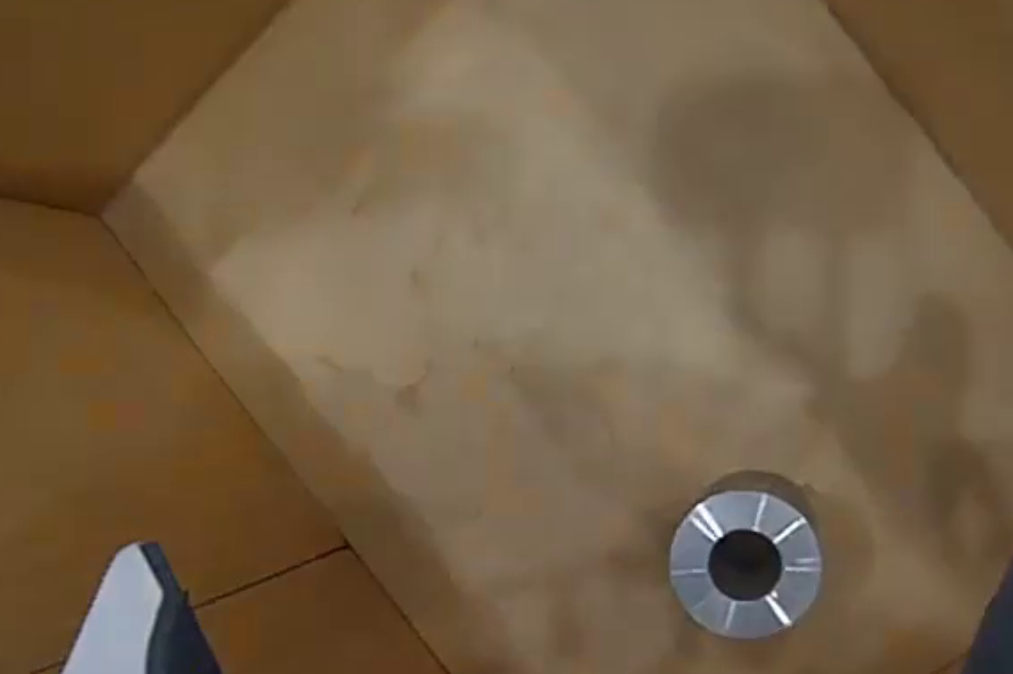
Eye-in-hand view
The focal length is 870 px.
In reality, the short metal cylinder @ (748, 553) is 38 millimeters wide.
